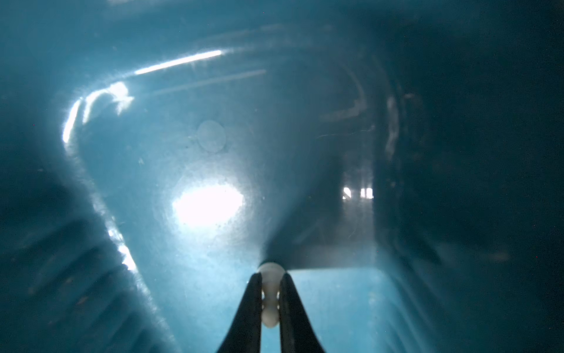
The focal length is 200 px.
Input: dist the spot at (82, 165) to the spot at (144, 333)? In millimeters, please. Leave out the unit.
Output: 101
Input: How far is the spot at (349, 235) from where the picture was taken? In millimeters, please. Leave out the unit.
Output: 88
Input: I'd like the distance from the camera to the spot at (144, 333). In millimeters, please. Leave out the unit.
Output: 120
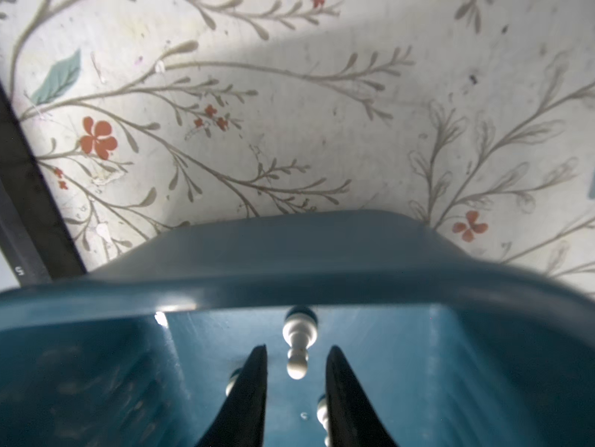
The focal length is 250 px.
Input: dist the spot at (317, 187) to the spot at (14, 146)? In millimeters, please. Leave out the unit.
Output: 119
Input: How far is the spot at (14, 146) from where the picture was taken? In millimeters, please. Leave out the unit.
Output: 97
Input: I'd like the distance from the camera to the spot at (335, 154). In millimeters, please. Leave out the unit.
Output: 94
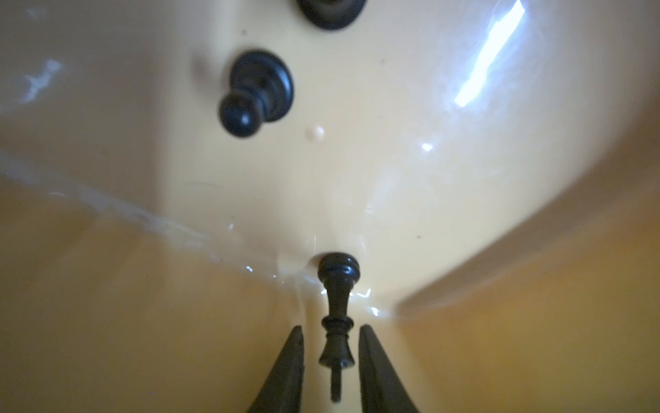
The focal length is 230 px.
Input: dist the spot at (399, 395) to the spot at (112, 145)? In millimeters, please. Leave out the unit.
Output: 111
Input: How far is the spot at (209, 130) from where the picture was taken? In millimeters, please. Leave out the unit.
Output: 71
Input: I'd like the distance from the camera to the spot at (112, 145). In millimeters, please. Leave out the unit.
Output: 75
